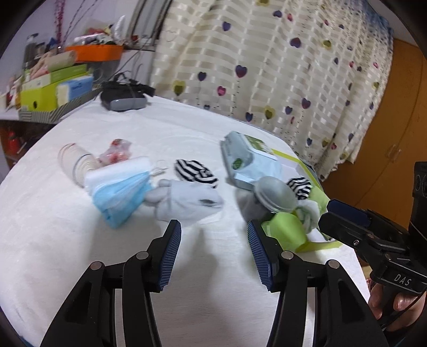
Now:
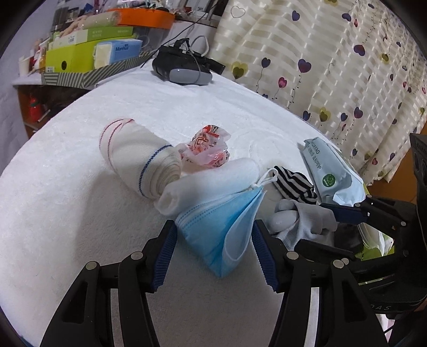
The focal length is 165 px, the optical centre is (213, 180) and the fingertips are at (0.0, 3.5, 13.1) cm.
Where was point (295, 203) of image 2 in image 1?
[171, 181]
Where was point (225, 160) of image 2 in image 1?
[125, 159]
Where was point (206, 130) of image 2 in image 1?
[113, 143]
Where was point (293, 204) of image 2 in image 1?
[168, 182]
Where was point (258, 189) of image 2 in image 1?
[144, 172]
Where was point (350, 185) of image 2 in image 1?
[251, 162]
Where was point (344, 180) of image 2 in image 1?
[249, 160]
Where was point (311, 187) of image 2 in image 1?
[201, 169]
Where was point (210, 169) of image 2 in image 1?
[110, 165]
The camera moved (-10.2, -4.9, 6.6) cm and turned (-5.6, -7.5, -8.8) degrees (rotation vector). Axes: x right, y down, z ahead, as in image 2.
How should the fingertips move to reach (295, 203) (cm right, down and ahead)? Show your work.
In image 1: (171, 181)
Lens distortion: too large to triangulate
Estimated depth: about 13.5 cm
Right of the camera: about 7.4 cm
Down from the camera: about 2.1 cm
From the fingertips = (right, down, depth) - fingertips = (7.4, 2.1, 13.5) - (0.0, 3.5, 13.1) = (7.4, -1.4, 0.4) cm
Between the fingers? no
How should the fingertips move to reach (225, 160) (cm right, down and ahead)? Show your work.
In image 1: (125, 159)
Lens distortion: too large to triangulate
Estimated depth: about 14.0 cm
Right of the camera = (x - centre x) * depth / focal length = (225 - 213) * 14.0 / 165 = 1.0 cm
Down from the camera = (y - centre y) * depth / focal length = (160 - 180) * 14.0 / 165 = -1.7 cm
From the fingertips = (right, down, depth) - fingertips = (1.0, -1.7, 14.0) - (0.0, 3.5, 13.1) = (1.0, -5.2, 0.9) cm
Between the fingers? no
